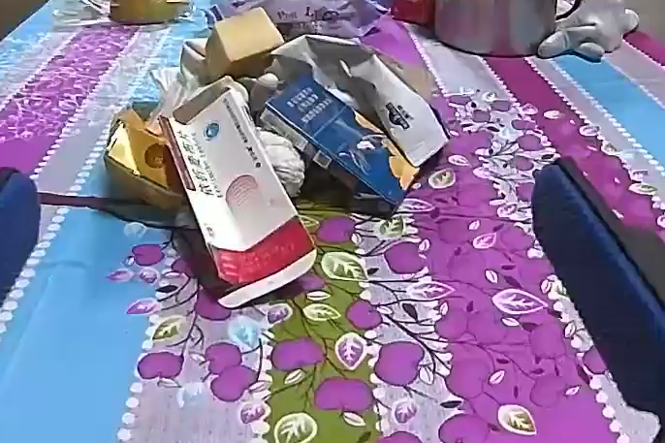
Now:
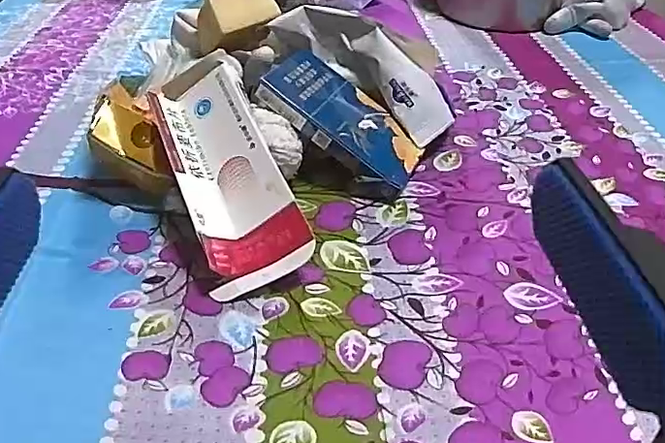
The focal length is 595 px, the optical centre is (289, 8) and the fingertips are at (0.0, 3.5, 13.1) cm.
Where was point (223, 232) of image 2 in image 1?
[231, 244]
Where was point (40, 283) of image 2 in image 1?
[59, 292]
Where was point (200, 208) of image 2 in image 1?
[209, 223]
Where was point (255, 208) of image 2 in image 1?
[260, 223]
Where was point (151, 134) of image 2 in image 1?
[163, 155]
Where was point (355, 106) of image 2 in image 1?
[354, 128]
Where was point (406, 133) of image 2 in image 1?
[402, 153]
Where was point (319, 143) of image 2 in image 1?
[320, 163]
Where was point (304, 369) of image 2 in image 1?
[306, 367]
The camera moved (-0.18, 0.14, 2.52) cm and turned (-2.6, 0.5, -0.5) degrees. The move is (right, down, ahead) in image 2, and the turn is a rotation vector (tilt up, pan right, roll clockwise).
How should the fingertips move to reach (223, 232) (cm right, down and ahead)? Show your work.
Match in image 1: (231, 244)
Lens distortion: too large to triangulate
Depth ~ 26.6 cm
Right of the camera ~ -3.1 cm
Down from the camera ~ 10.6 cm
From the fingertips = (right, down, depth) - fingertips = (-3.1, 10.6, 26.6) - (0.0, 3.5, 13.1) = (-3.1, 7.1, 13.5) cm
Is that point where the fingertips would close? no
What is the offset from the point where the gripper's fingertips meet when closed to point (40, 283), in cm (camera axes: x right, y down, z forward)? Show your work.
Match in image 1: (59, 292)
Lens distortion: too large to triangulate
Depth ~ 24.6 cm
Right of the camera ~ -12.0 cm
Down from the camera ~ 13.3 cm
From the fingertips = (right, down, depth) - fingertips = (-12.0, 13.3, 24.6) - (0.0, 3.5, 13.1) = (-12.0, 9.8, 11.5) cm
Is that point where the fingertips would close? no
